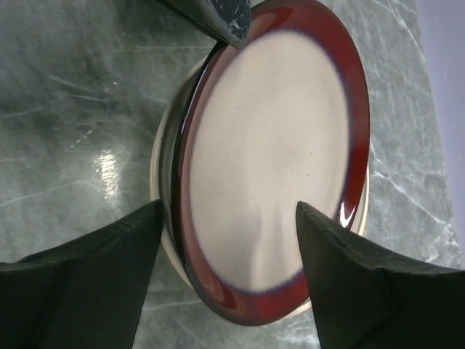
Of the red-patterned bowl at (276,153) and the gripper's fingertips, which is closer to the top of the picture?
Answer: the red-patterned bowl at (276,153)
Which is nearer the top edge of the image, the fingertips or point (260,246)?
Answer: the fingertips
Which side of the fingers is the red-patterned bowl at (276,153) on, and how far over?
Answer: right by 3cm
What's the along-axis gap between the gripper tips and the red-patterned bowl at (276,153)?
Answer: 5cm
